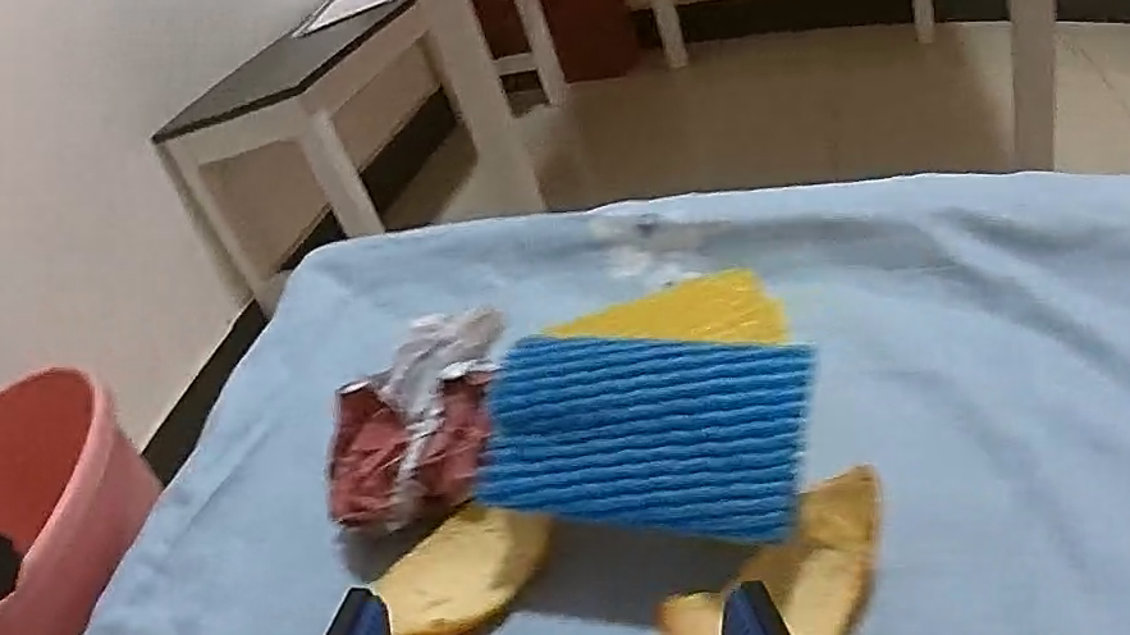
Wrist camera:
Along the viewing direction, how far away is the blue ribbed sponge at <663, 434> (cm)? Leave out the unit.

20.0

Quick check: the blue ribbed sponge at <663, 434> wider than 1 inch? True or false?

True.

